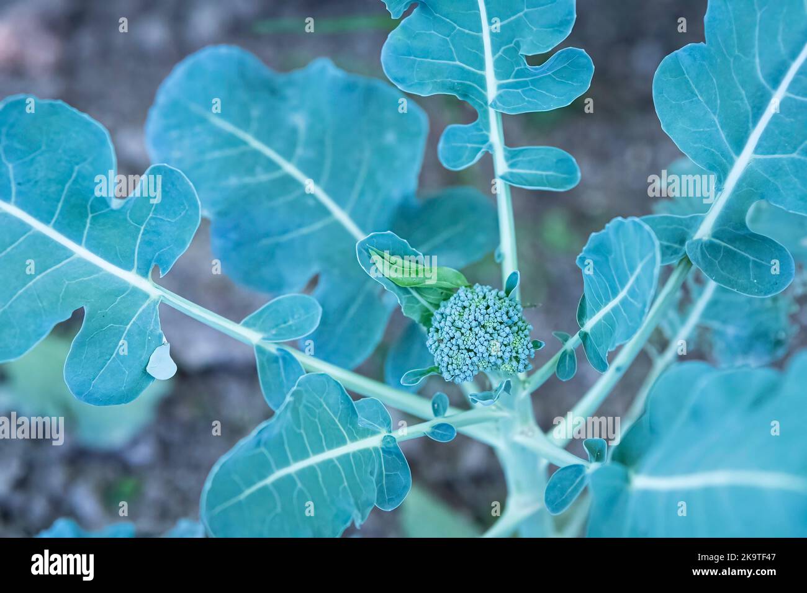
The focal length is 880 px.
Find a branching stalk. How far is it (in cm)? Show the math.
Position in the image: (323, 366)
Opposite edges: (153, 284), (497, 441)
Span in the image = √((497 − 153)² + (441 − 284)²) = 378 px
Real span ≈ 17.0 cm
Distance from the camera = focal length × real span / span in the image = 880 × 17.0 / 378 = 39.6 cm
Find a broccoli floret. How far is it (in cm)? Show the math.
Position in the image: (479, 335)
Opposite edges: (428, 334), (529, 335)
Span in the image = √((529 − 428)² + (335 − 334)²) = 101 px
Real span ≈ 4.2 cm
Distance from the camera = focal length × real span / span in the image = 880 × 4.2 / 101 = 36.6 cm
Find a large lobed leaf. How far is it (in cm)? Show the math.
Position in the image: (301, 180)
Opposite edges: (182, 61), (390, 303)
Span in the image = √((390 − 182)² + (303 − 61)²) = 319 px
Real span ≈ 16.3 cm
Distance from the camera = focal length × real span / span in the image = 880 × 16.3 / 319 = 45.0 cm
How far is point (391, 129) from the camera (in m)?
0.453
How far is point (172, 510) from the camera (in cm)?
59.9
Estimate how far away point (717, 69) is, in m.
0.357
